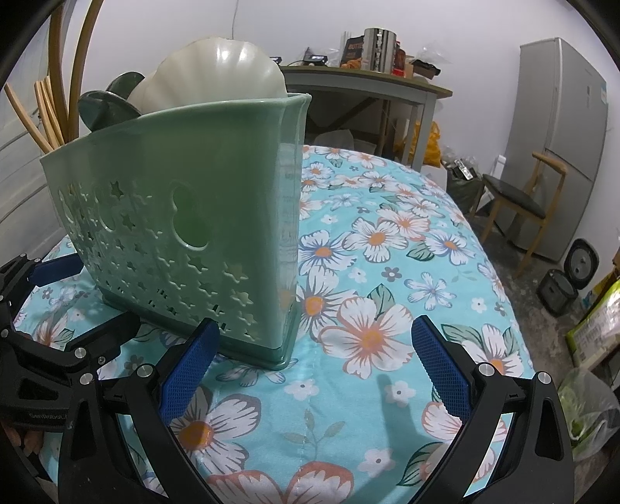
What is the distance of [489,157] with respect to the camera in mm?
1460

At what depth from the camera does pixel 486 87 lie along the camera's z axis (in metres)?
1.166

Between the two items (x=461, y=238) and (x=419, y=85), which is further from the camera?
(x=419, y=85)

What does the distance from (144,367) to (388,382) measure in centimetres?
13.3

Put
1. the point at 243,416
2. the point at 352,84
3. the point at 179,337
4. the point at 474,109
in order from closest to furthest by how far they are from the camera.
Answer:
the point at 243,416 < the point at 179,337 < the point at 352,84 < the point at 474,109

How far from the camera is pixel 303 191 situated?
0.323 metres

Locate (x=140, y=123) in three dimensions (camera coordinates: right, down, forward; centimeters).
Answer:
(-6.5, -4.9, 6.0)

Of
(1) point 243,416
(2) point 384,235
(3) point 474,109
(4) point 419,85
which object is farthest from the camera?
(3) point 474,109

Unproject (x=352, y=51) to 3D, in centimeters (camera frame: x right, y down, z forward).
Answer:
(13.7, -76.8, 64.5)

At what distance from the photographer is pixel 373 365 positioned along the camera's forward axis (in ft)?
0.461

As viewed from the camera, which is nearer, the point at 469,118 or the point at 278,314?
the point at 278,314

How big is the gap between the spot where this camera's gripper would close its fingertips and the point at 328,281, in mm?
74

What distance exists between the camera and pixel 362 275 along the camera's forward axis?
0.205m

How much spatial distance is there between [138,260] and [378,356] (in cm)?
15.8

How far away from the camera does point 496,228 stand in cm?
155.8

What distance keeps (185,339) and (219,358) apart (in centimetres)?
3.0

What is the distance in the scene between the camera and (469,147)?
148.2 cm

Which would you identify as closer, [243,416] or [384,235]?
[243,416]

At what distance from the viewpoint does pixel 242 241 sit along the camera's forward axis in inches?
3.44

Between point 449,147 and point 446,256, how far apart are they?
1.828 metres

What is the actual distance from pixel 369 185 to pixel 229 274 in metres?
0.298

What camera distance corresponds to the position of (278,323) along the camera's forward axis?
0.395 feet

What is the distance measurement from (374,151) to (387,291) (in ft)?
4.272

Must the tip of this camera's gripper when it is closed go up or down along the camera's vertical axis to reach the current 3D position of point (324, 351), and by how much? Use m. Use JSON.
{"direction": "down", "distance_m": 0.026}

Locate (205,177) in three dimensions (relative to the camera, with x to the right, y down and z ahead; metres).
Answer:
(-0.038, -0.027, 0.074)

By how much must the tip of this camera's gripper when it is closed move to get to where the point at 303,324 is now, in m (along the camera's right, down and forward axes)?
(-0.010, 0.013, 0.037)

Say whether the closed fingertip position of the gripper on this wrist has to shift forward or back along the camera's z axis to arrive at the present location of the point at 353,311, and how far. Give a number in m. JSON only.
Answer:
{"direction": "forward", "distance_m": 0.048}
